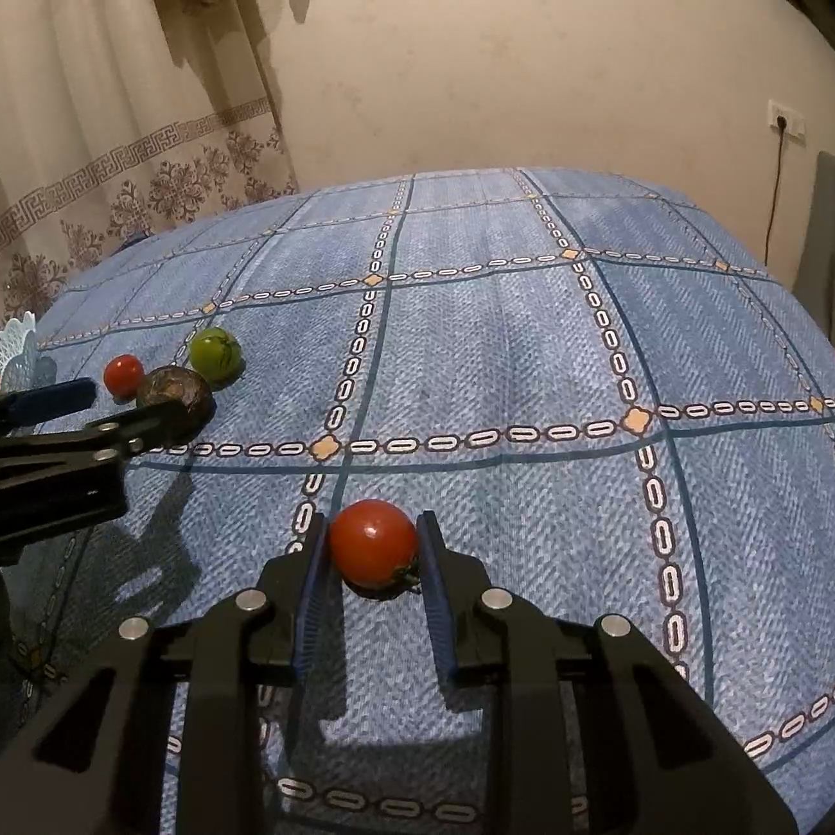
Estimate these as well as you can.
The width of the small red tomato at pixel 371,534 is 2.6 cm.
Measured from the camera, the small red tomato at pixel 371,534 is 10.8 cm away.
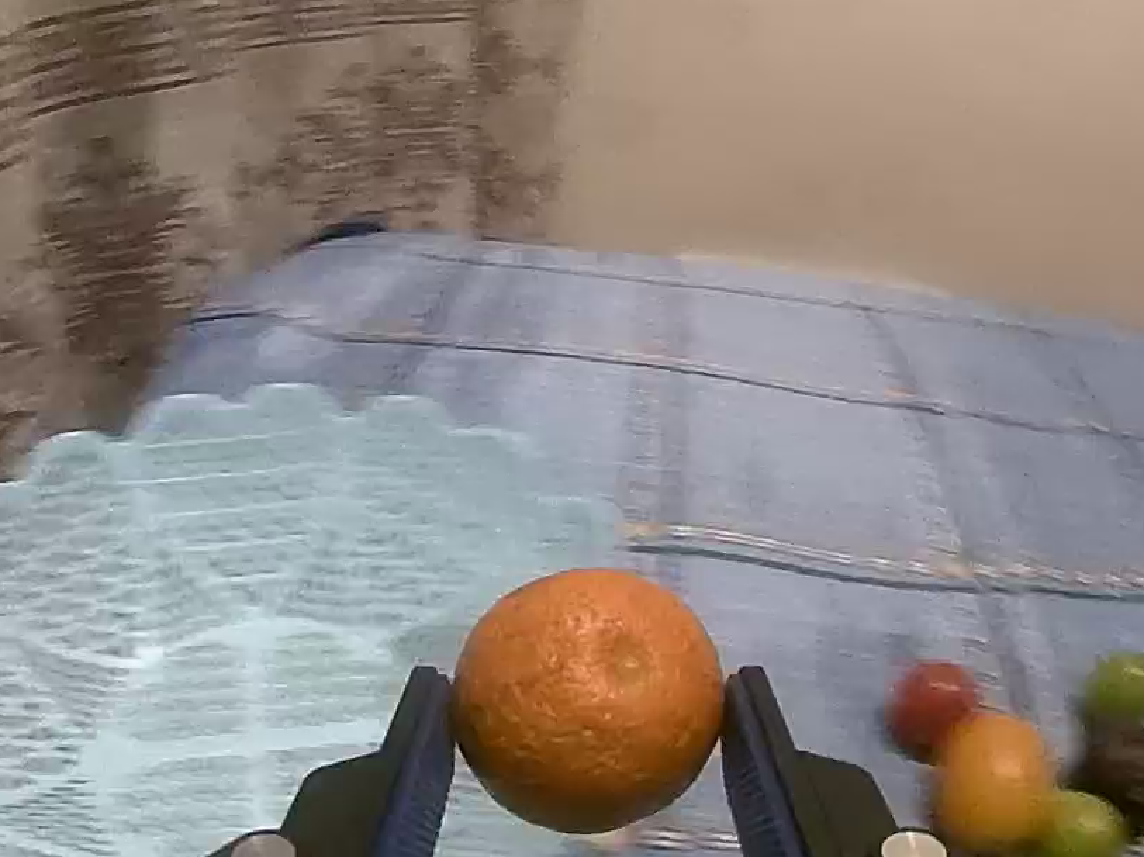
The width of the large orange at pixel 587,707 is 3.5 cm.
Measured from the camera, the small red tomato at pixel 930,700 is 24.4 cm away.
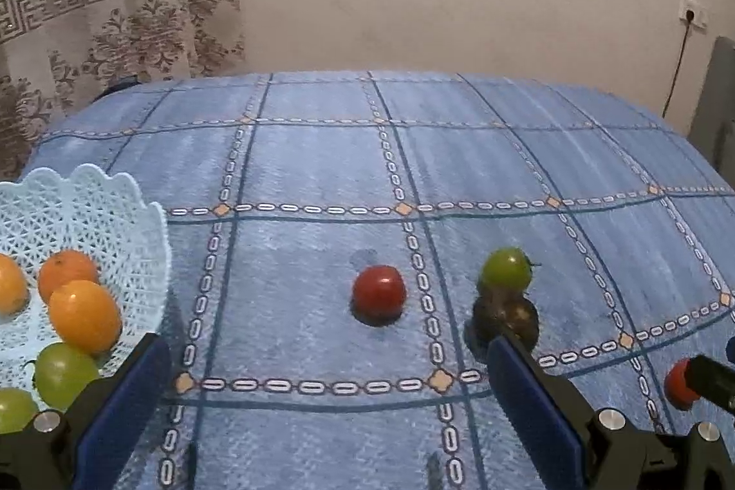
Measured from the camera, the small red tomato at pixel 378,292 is 19.9 cm away.
